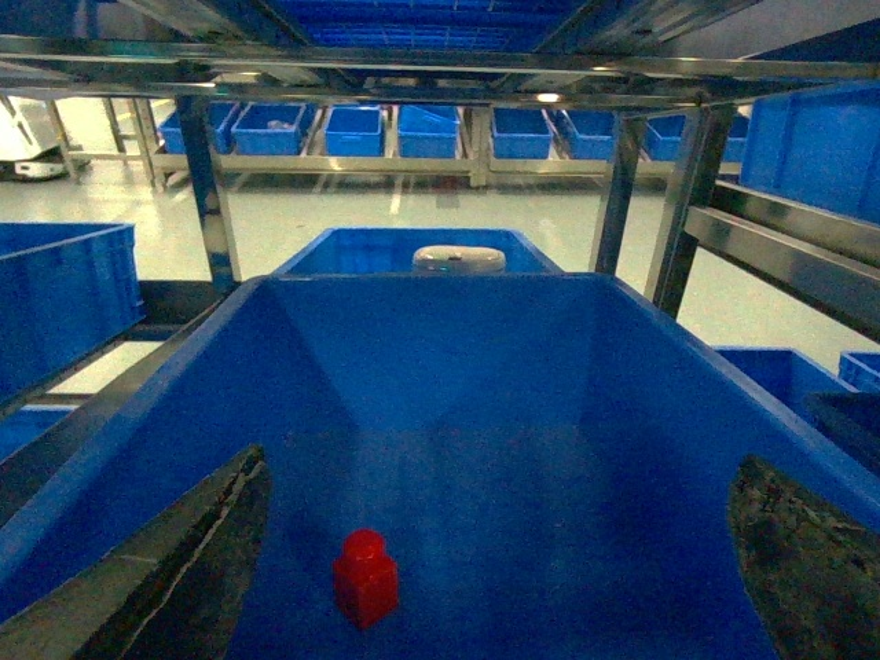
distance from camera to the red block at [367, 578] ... 34.1 cm
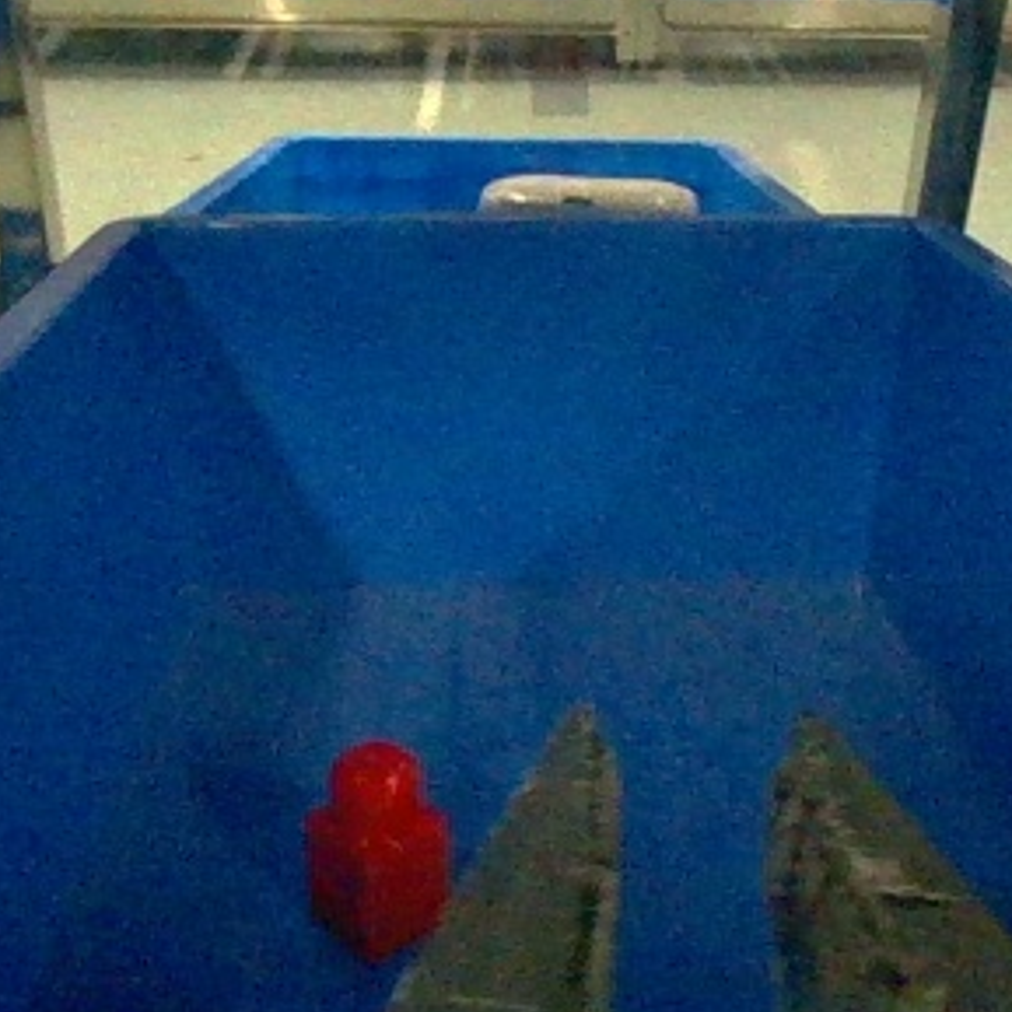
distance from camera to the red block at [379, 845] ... 39.5 cm
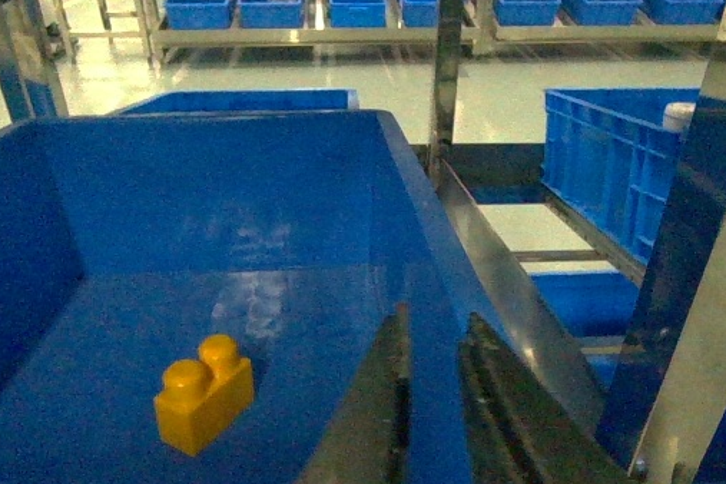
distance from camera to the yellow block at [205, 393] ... 37.7 cm
